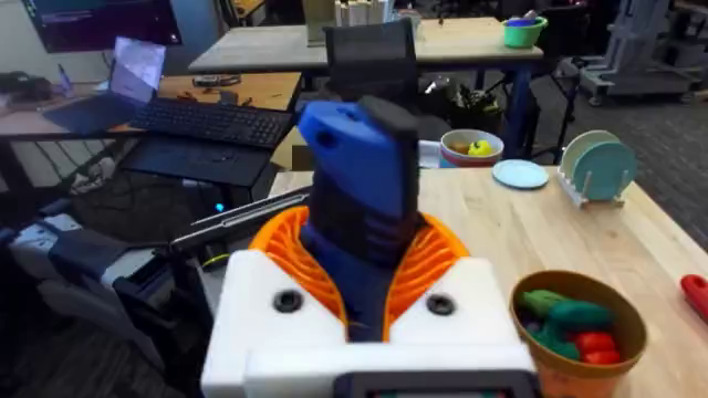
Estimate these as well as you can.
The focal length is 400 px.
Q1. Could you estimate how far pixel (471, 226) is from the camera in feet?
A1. ~2.4 ft

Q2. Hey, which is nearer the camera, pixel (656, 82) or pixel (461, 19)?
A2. pixel (461, 19)

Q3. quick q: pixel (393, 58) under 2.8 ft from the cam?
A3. no

